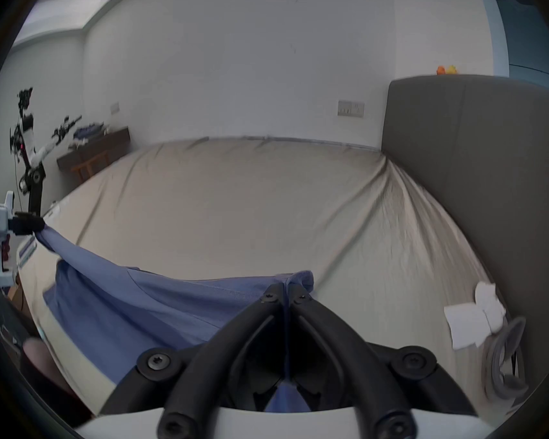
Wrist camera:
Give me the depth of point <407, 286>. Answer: around 0.281 meters
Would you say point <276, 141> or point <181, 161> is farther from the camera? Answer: point <276, 141>
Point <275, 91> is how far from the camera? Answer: around 1.008 meters
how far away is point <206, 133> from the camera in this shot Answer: around 1.261 meters
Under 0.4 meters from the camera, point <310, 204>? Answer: no
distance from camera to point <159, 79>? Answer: around 1.004 meters
